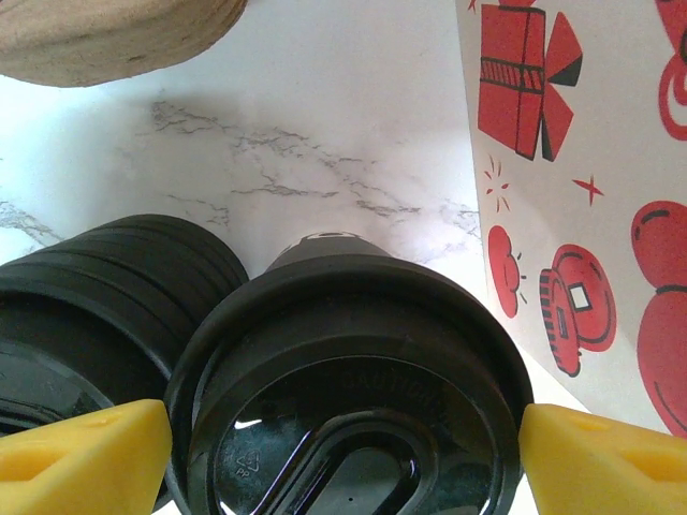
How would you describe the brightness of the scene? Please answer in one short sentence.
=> The scene is brightly lit, with parts of the pale surface looking almost washed out.
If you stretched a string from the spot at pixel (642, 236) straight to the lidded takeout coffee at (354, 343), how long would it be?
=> roughly 7.5 cm
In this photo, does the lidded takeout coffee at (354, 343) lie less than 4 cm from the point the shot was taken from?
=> no
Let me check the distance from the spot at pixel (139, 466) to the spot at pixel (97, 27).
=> About 10.3 cm, straight-line.
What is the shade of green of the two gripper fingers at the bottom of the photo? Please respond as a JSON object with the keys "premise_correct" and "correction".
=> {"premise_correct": false, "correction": "The gripper fingers are yellow, not green."}
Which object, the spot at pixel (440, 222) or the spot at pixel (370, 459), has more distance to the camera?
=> The spot at pixel (440, 222) is the farther one.
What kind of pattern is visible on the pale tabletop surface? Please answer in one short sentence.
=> The surface has a marble-like pattern of irregular grey veins.
